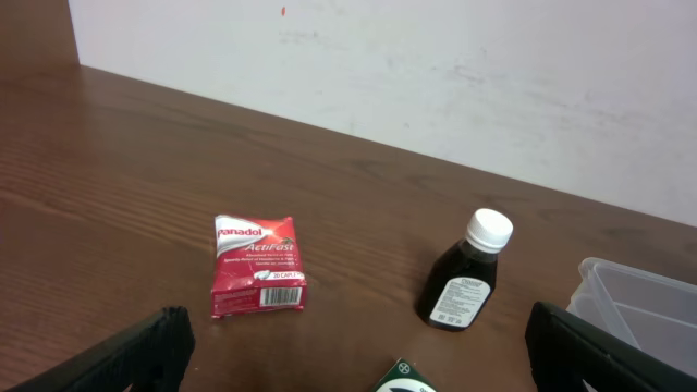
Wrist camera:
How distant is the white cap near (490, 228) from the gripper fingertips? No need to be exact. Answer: 19 cm
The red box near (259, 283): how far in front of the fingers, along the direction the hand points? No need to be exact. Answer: 14 cm
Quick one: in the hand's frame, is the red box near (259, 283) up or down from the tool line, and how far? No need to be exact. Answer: 10 cm down
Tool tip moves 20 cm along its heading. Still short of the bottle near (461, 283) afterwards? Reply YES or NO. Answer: NO
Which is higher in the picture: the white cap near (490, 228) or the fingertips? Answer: the white cap near (490, 228)
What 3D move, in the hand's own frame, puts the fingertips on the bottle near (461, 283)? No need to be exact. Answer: 9 cm right / 11 cm down / 15 cm forward
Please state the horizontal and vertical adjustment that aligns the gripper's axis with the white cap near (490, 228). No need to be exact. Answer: 10 cm right / 6 cm down
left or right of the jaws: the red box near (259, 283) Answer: left
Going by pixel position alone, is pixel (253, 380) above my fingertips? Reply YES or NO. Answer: NO
